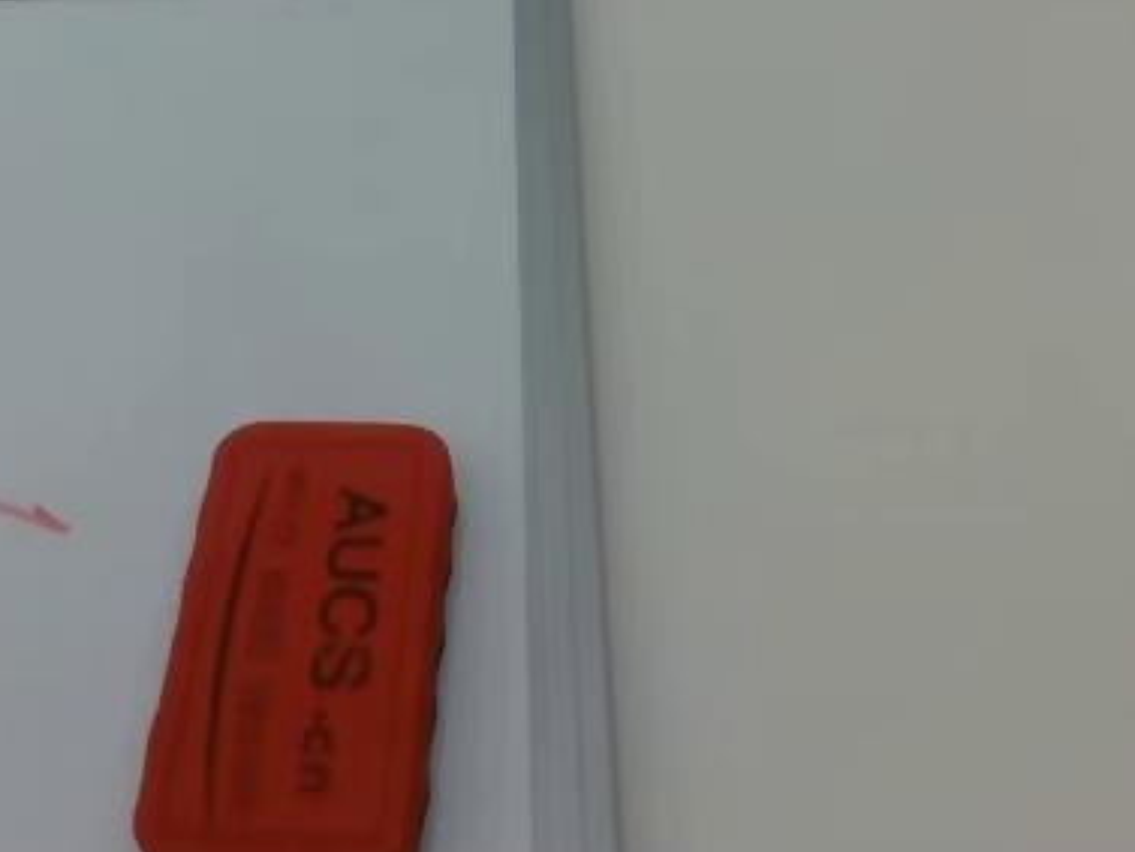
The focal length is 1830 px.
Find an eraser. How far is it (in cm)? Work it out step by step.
Location: (302, 651)
Endpoints: (172, 644), (439, 672)
Size in the image = √((439 - 172)² + (672 - 644)²) = 268 px
Physical size ≈ 5.7 cm
Distance = focal length × physical size / size in the image = 1830 × 5.7 / 268 = 38.9 cm
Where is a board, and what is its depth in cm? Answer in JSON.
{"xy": [91, 170], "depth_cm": 52.0}
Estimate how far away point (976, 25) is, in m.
0.542
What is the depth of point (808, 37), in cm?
54.3
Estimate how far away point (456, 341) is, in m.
0.472
